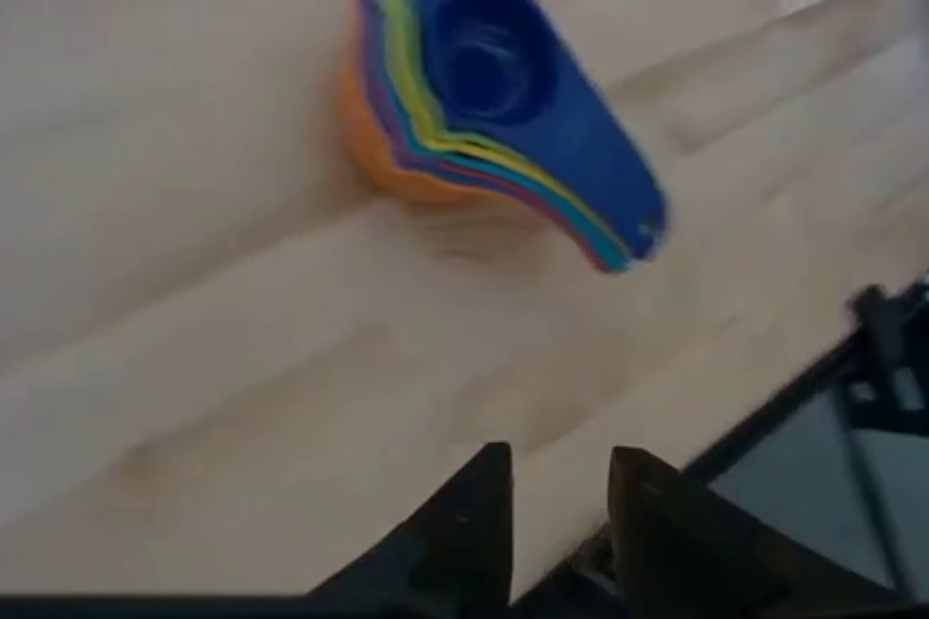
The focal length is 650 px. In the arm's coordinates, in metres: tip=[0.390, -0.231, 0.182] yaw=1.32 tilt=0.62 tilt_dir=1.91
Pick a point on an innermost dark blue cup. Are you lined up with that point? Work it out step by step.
Innermost dark blue cup: at (489, 48)
Spot straight below the gripper: (312, 401)
Offset right in the image ~ 0.046 m
Offset up in the image ~ 0.130 m
Image right, in the arm's axes = (cos(yaw), sin(yaw)) = (cos(1.32), sin(1.32)) = (0.248, 0.969)
Image up, in the arm's axes = (-sin(yaw), cos(yaw)) = (-0.969, 0.248)
Move = offset right * image right + offset up * image up = 0.046 * (0.248, 0.969) + 0.130 * (-0.969, 0.248) = (-0.115, 0.077) m
New position = tip + move = (0.390, -0.231) + (-0.115, 0.077) = (0.275, -0.154) m
Length of the move = sqrt((-0.115)**2 + 0.077**2) = 0.138 m
Lined up (within 0.02 m)? 0.138 >= 0.02, so no
